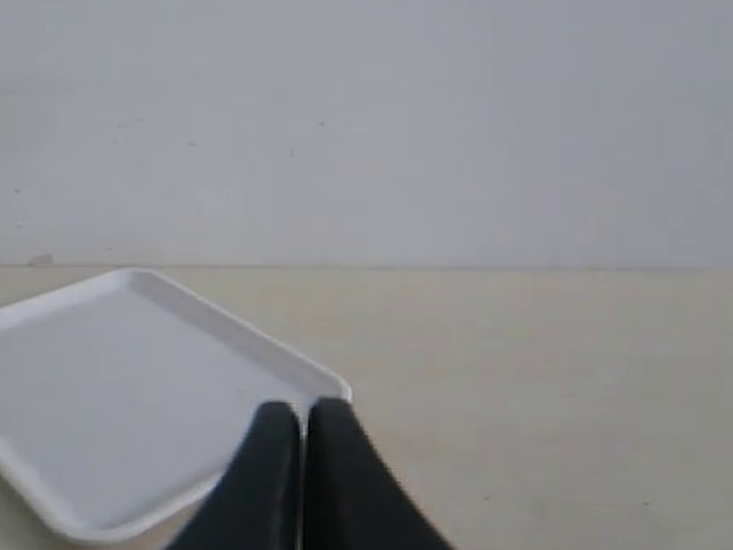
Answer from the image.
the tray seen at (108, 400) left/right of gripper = Left
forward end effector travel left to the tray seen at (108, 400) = 35.8 centimeters
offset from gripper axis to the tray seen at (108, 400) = 12.1 centimeters left / 20.9 centimeters down
